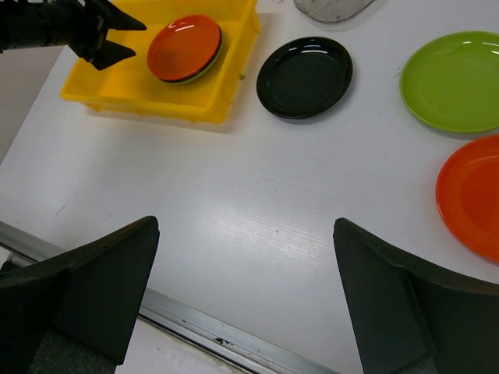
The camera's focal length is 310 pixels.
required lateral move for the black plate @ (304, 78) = Right.
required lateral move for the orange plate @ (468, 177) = Right.
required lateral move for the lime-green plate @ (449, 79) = Right.
